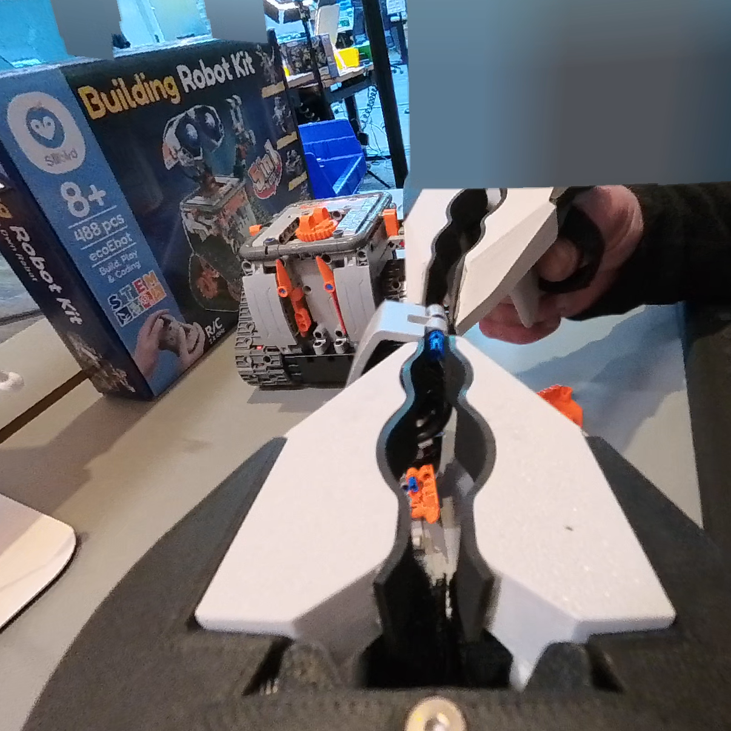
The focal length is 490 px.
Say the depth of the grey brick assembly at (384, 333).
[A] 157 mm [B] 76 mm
A
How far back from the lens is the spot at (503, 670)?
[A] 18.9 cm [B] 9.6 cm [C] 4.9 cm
A
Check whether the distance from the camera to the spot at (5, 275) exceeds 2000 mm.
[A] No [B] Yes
B
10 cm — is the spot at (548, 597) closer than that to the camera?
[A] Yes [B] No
A
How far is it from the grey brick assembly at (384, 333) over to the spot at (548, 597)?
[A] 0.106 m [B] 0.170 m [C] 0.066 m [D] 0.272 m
A
